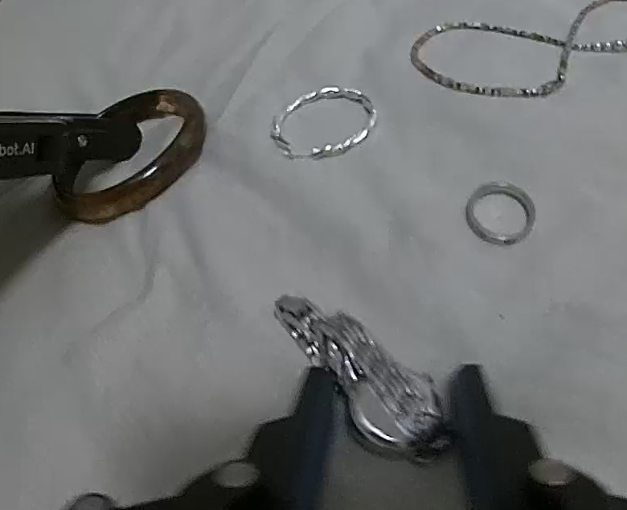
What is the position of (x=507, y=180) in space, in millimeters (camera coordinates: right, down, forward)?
(60, -23, 144)

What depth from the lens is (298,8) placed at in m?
0.24

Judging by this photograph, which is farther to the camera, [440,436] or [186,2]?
[186,2]

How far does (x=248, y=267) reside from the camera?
150mm

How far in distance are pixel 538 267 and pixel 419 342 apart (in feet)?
0.13

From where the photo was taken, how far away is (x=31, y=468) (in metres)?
0.13

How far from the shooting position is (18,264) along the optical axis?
183 mm

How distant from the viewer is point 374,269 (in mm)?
138

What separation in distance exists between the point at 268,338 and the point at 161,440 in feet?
0.14

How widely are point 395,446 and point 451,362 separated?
0.03 meters

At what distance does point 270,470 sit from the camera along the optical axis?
0.276 feet

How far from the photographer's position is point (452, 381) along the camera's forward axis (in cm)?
11.1

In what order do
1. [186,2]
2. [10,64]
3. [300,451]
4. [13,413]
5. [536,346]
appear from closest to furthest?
[300,451] < [536,346] < [13,413] < [186,2] < [10,64]

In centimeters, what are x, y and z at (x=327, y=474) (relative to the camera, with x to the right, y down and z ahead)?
(0.2, 5.2, 11.0)

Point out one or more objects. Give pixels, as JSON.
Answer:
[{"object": "crumpled silver chain bracelet", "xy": [370, 363]}]

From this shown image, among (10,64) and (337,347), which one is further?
(10,64)

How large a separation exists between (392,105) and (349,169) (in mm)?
35

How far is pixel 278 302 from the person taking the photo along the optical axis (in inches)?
5.51
